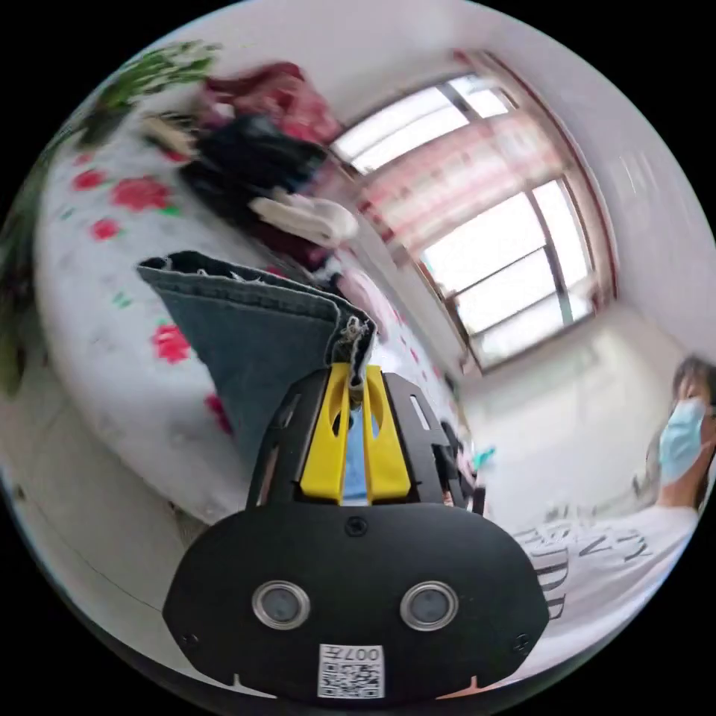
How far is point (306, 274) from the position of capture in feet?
1.945
